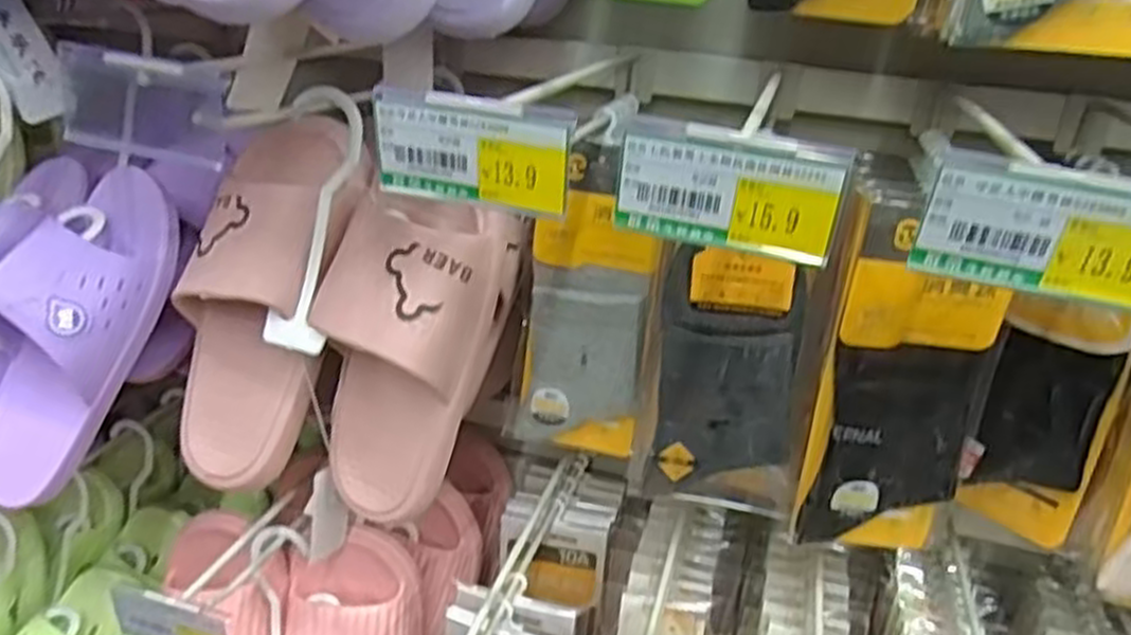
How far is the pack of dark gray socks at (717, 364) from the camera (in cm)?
54.5
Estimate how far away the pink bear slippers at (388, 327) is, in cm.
55.9
